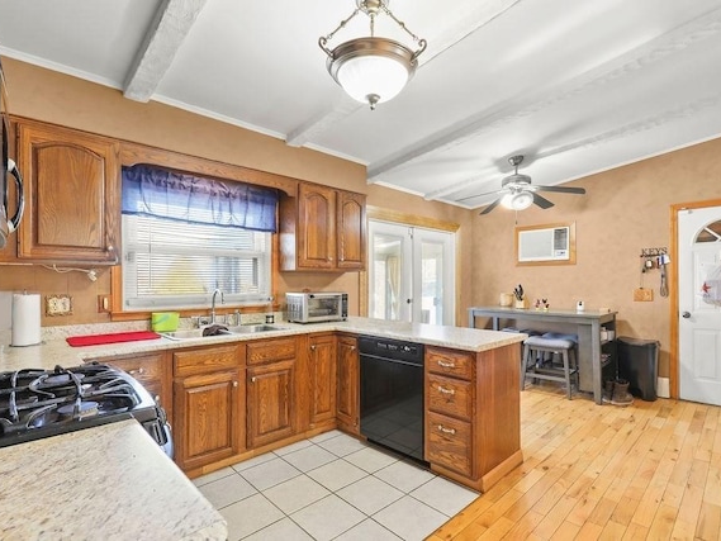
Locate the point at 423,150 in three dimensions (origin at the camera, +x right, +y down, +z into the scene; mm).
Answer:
(615, -1162, 3690)

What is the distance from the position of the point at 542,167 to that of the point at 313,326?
342 cm

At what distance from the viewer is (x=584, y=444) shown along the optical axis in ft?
9.68

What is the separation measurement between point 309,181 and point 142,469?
3.07 metres

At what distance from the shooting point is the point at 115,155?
2.49 meters

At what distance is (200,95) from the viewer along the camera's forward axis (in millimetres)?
2770

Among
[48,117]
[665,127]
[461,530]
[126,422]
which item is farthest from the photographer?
[665,127]

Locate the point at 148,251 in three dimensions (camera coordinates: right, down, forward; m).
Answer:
(-1.59, -0.14, 2.93)

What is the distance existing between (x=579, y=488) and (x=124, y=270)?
3348mm

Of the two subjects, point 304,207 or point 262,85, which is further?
point 304,207

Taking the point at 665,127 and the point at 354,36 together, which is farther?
the point at 665,127

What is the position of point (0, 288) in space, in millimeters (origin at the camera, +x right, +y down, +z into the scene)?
(-2126, 105, 2318)

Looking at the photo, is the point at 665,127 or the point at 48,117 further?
the point at 665,127

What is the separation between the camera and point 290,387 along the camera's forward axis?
290 centimetres

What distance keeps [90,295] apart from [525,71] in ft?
10.9

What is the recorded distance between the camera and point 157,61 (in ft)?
7.29

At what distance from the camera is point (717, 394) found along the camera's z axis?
3.79 metres

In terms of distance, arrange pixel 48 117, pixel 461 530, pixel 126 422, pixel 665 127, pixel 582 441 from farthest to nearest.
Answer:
pixel 665 127, pixel 582 441, pixel 48 117, pixel 461 530, pixel 126 422

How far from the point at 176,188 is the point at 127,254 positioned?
0.61m

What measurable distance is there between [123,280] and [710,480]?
4109mm

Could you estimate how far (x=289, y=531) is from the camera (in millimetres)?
1952

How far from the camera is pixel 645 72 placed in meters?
2.77

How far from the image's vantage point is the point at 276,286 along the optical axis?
3.56 m
